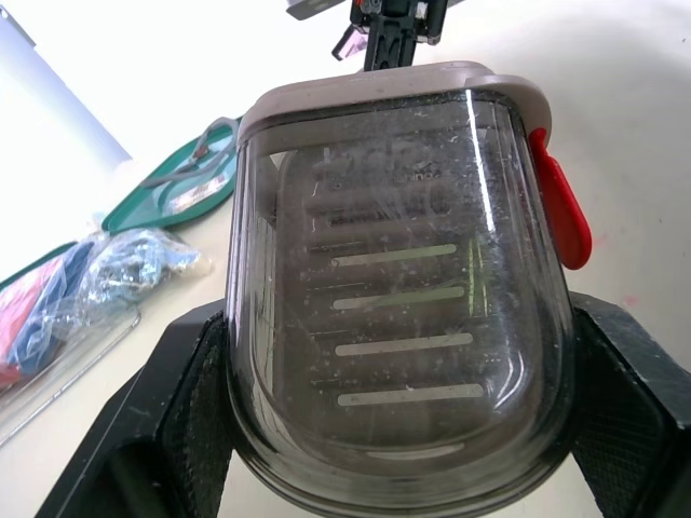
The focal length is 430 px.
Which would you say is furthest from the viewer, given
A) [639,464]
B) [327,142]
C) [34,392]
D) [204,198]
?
[204,198]

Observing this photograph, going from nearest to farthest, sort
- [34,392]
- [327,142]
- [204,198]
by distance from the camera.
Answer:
[327,142] → [34,392] → [204,198]

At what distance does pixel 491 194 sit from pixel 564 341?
28 millimetres

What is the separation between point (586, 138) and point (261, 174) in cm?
23.0

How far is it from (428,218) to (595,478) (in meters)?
0.05

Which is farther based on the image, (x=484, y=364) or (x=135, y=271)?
(x=135, y=271)

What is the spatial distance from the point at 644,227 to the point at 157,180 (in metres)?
0.54

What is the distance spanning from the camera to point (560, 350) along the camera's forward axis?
0.230ft

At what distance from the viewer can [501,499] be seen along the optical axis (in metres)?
0.07

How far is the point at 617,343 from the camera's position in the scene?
0.07 meters

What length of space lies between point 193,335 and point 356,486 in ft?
0.12

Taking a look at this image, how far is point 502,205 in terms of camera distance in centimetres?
7.7

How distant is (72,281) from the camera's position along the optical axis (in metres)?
0.41

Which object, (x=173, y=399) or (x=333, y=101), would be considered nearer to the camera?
(x=173, y=399)

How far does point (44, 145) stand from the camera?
0.84m

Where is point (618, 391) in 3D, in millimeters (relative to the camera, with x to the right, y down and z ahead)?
(41, 20, 64)

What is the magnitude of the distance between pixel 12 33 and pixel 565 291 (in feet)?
3.56

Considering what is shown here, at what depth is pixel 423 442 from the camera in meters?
0.07

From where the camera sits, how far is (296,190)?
0.276ft

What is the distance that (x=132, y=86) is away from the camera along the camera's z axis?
918mm

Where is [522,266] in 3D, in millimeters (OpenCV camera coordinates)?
(30, 1, 73)

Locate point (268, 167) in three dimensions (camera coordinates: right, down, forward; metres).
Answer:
(-0.017, -0.019, 0.087)

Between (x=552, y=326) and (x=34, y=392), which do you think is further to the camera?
(x=34, y=392)
